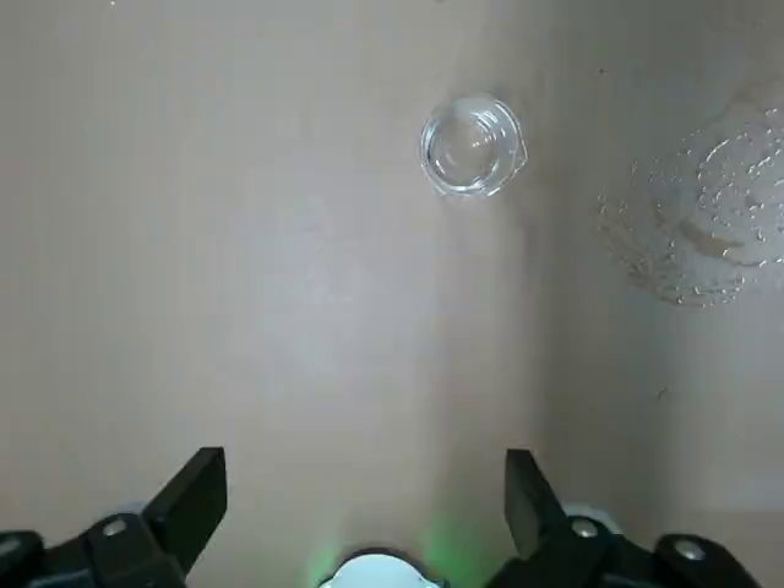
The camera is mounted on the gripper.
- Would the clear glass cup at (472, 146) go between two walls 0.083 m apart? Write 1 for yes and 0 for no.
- 0
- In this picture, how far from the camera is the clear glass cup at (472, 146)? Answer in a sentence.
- From the viewpoint of this photo, the clear glass cup at (472, 146) is 0.536 m away.
